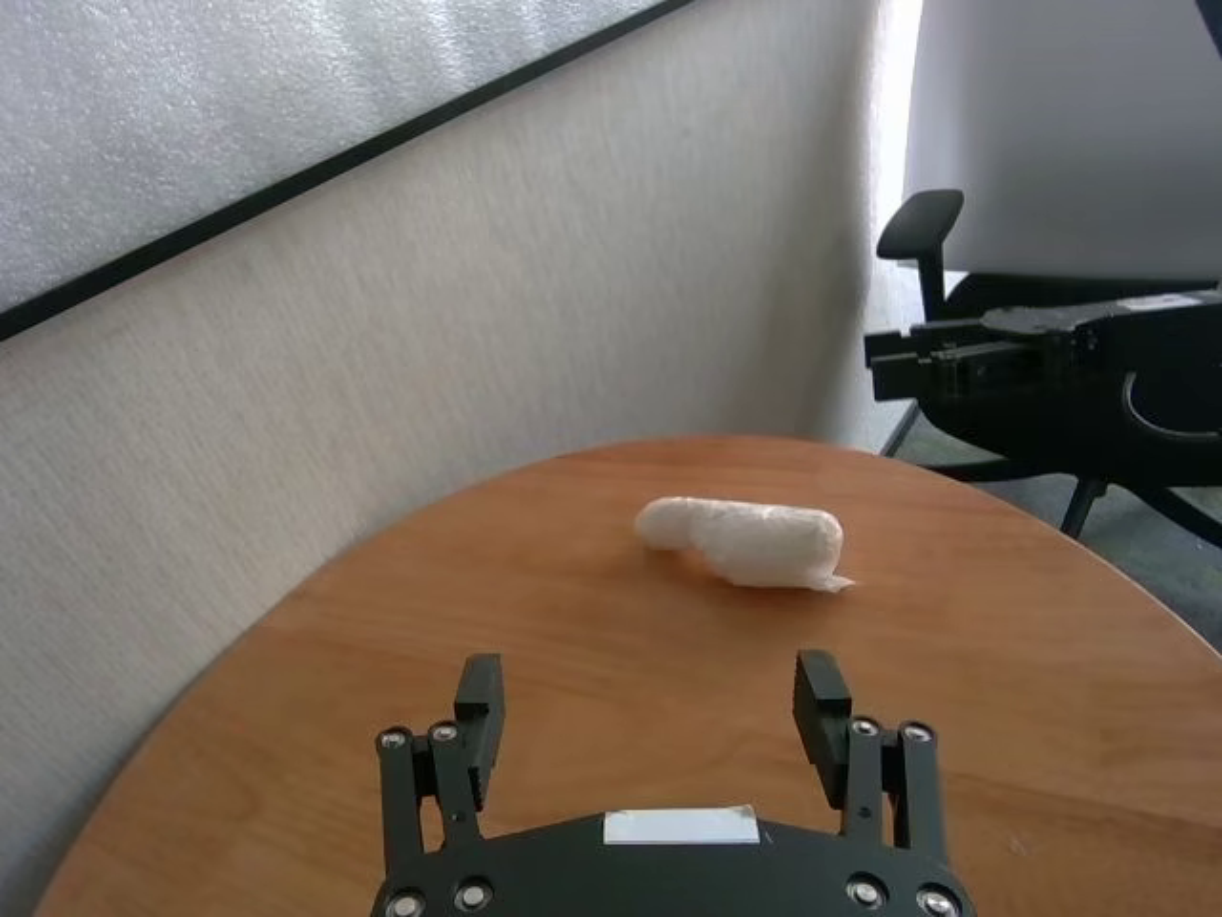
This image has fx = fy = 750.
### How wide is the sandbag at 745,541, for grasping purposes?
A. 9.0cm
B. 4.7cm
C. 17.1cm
B

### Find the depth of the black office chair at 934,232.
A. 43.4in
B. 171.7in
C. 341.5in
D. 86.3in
A

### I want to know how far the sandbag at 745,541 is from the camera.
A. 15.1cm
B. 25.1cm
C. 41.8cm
C

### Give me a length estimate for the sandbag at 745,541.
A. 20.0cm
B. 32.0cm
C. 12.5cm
C

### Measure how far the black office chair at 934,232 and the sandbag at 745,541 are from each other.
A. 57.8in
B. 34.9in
B

